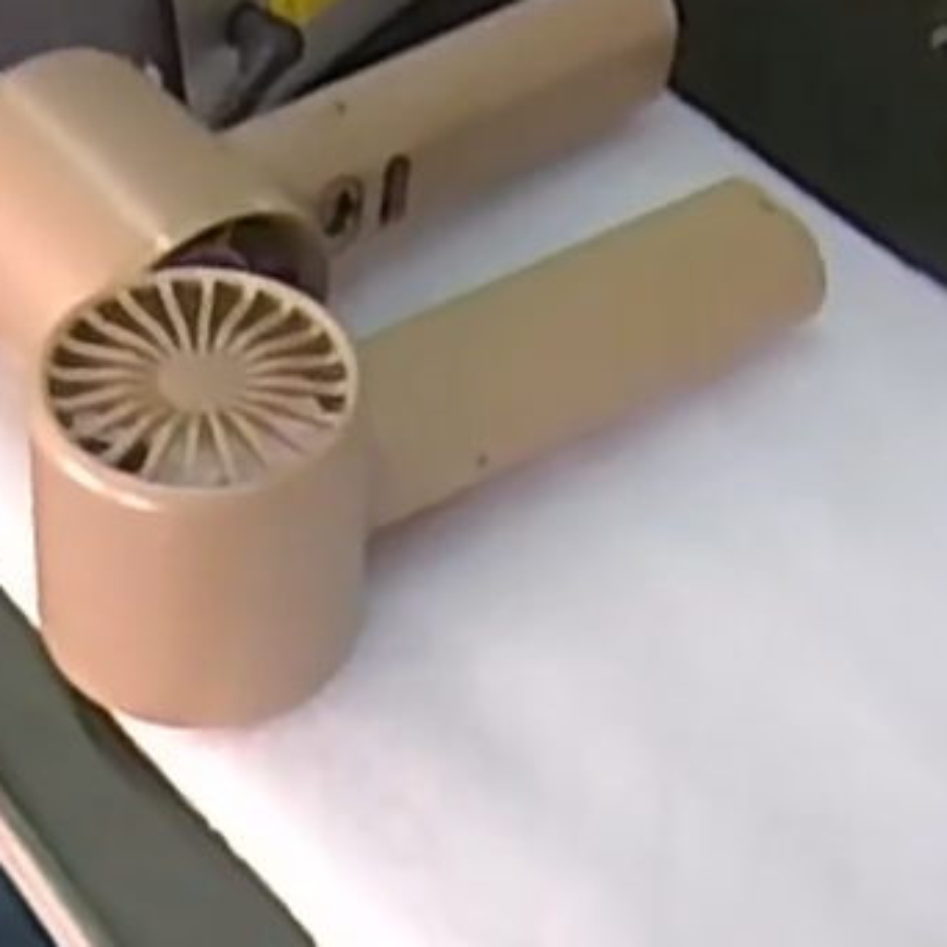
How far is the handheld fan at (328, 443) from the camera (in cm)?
36.7
